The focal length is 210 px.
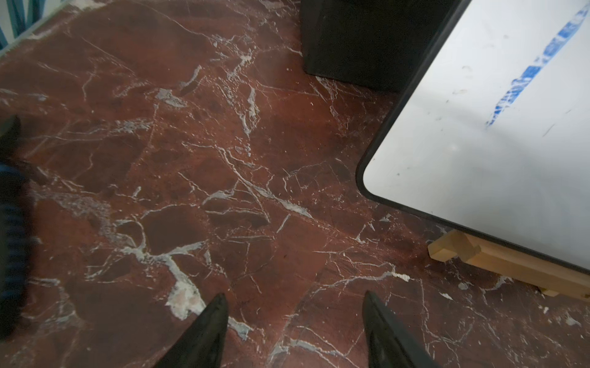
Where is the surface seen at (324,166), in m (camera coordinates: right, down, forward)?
(0.035, -0.018, 0.237)

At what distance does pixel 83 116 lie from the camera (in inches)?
7.35

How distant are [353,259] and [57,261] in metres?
0.233

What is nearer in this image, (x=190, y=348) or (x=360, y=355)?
(x=190, y=348)

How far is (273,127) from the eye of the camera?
239 millimetres

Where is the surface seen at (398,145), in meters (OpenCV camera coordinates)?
(0.073, -0.025, 0.146)

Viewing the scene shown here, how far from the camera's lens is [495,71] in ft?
0.383

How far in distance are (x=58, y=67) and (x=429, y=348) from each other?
43.1 cm

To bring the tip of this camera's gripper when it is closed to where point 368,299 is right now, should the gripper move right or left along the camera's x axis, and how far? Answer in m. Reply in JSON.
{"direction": "right", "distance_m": 0.032}

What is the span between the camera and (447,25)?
0.106 m

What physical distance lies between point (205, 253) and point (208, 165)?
0.254ft

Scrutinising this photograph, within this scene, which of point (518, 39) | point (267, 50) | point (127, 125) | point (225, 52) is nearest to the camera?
point (518, 39)

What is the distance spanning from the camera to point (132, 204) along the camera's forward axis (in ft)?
0.559

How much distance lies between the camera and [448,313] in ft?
0.682

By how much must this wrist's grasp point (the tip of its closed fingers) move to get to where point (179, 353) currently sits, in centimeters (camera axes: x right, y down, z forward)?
(-3.5, -0.2, -3.3)

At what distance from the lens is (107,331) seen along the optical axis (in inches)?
5.44

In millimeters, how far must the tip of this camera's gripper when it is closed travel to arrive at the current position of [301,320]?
95

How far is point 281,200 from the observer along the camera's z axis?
0.207 metres

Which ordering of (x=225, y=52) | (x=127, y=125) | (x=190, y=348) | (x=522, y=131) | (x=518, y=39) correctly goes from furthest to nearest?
(x=225, y=52) → (x=127, y=125) → (x=522, y=131) → (x=518, y=39) → (x=190, y=348)

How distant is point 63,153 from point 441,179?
306mm

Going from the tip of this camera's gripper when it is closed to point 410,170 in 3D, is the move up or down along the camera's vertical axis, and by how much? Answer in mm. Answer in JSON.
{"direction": "up", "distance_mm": 59}

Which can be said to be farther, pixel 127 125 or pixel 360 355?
pixel 127 125

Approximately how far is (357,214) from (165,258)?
7.17 inches

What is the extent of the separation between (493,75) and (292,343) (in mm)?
216

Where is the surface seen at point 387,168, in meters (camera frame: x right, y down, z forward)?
(0.070, -0.010, 0.157)

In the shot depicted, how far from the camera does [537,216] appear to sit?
0.570 feet
